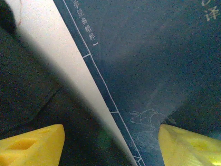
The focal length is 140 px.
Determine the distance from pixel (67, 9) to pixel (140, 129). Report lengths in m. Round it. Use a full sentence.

The distance separating pixel (67, 9) and pixel (140, 129) is roughly 0.11 metres.

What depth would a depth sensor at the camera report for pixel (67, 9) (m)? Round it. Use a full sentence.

From where the picture was taken, pixel (67, 9) is about 0.10 metres away.

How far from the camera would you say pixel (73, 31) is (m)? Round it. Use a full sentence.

The distance from the camera to pixel (73, 31) comes out to 0.10 metres.

